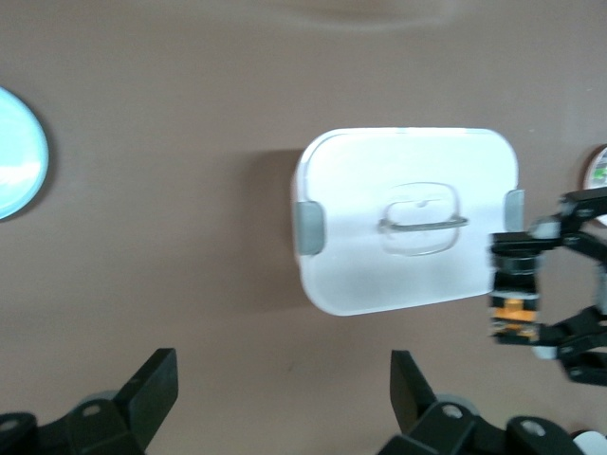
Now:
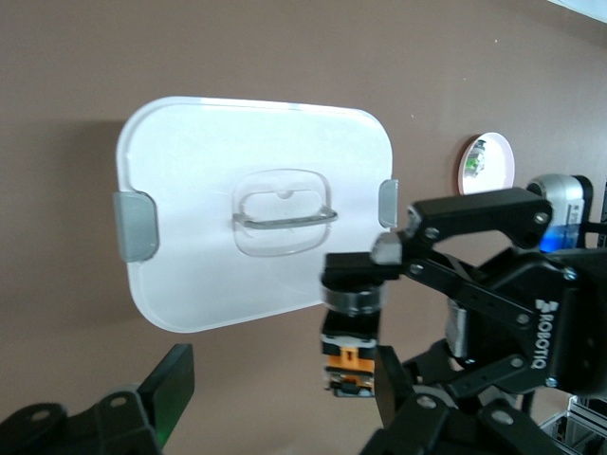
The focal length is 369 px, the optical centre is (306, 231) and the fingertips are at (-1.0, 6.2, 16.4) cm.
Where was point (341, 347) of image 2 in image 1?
[508, 300]
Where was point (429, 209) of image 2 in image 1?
[580, 196]
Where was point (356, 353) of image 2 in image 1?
[520, 304]
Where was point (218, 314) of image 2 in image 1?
[367, 301]
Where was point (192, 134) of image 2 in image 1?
[350, 156]
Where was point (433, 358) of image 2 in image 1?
[581, 319]
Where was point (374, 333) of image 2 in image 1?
[534, 290]
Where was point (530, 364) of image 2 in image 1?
out of view
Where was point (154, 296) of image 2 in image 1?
[320, 282]
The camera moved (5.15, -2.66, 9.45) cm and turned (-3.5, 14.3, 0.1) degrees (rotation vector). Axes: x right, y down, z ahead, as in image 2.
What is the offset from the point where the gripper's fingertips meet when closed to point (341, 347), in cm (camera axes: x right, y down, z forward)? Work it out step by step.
Match in image 1: (508, 300)
Lens distortion: small
Corrected for the turn = (508, 300) rotated by (3.5, -14.3, -0.1) degrees = (400, 271)
Disparity in y = 271 − 347 = -76 px
Pixels from centre = 271 − 231 = 40 px
Depth = (focal length × move down − pixels from centre × move ahead) ÷ disparity = (369 × (-2.66) − 40 × 9.45) ÷ (-76) = (-981.54 − 378) ÷ (-76) = -1359.54 ÷ (-76) = 17.9 cm
Right of the camera = (x − centre x) × depth ÷ focal length = (341 − 306) × 17.9 ÷ 369 = 1.7 cm
Down from the camera = (y − centre y) × depth ÷ focal length = (347 − 231) × 17.9 ÷ 369 = 5.6 cm
From the fingertips = (right, down, depth) − fingertips = (1.7, 5.6, 17.9) − (-1.0, 6.2, 16.4) = (2.7, -0.6, 1.5) cm
Would closing now pinch that exact spot? no
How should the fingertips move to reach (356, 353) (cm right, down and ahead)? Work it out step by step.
Match in image 1: (520, 304)
Lens distortion: small
Corrected for the turn = (520, 304) rotated by (3.5, -14.3, -0.1) degrees = (409, 274)
Disparity in y = 274 − 353 = -79 px
Pixels from centre = 274 − 231 = 43 px
Depth = (focal length × move down − pixels from centre × move ahead) ÷ disparity = (369 × (-2.66) − 43 × 9.45) ÷ (-79) = (-981.54 − 406.35) ÷ (-79) = -1387.89 ÷ (-79) = 17.6 cm
Right of the camera = (x − centre x) × depth ÷ focal length = (356 − 306) × 17.6 ÷ 369 = 2.4 cm
Down from the camera = (y − centre y) × depth ÷ focal length = (353 − 231) × 17.6 ÷ 369 = 5.8 cm
From the fingertips = (right, down, depth) − fingertips = (2.4, 5.8, 17.6) − (-1.0, 6.2, 16.4) = (3.4, -0.4, 1.2) cm
Would closing now pinch that exact spot? maybe
